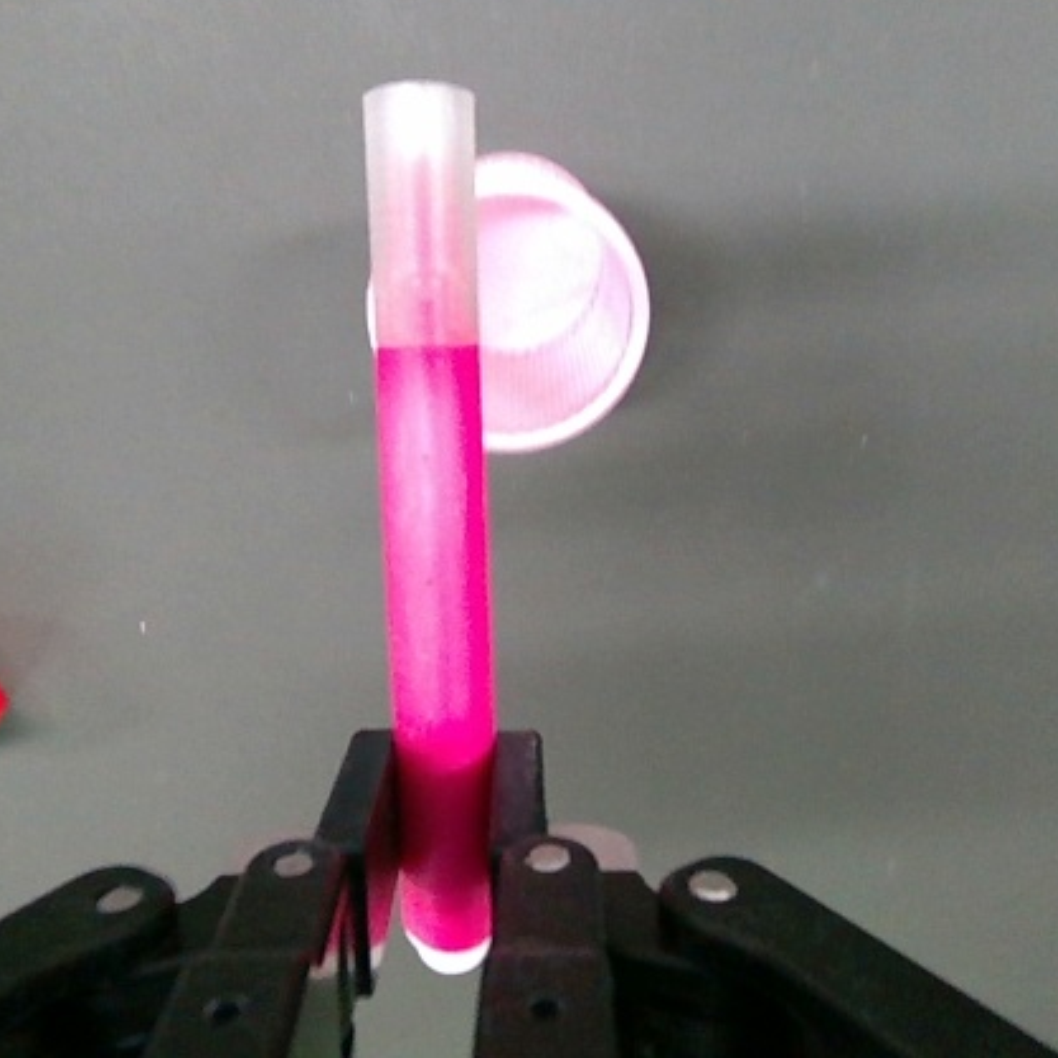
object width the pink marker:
15 mm.
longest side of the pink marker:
130 mm.
